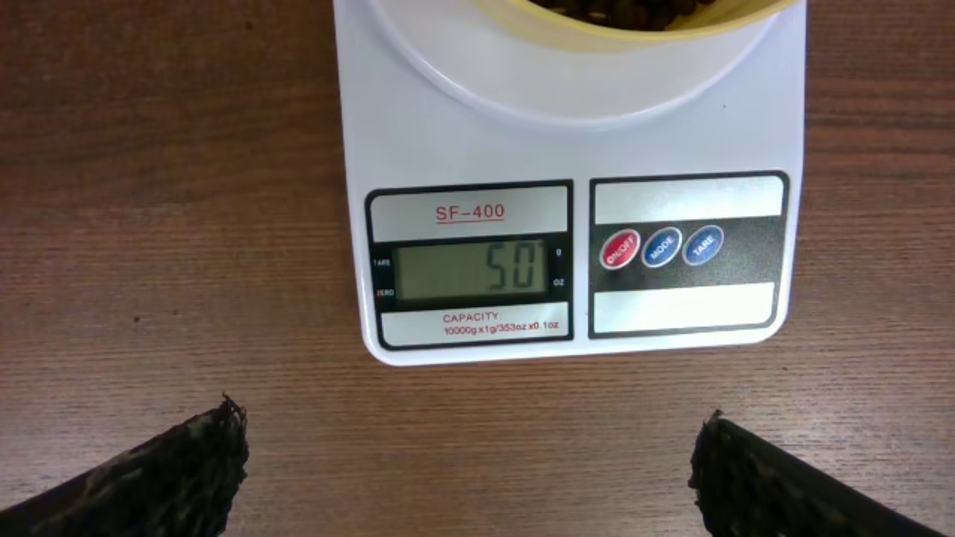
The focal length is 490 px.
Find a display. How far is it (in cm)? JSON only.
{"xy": [466, 272], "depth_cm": 16.5}
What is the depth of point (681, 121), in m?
0.157
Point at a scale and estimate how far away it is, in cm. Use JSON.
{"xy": [449, 142], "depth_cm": 15.6}
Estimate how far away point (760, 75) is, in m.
0.157
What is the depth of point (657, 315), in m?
0.171
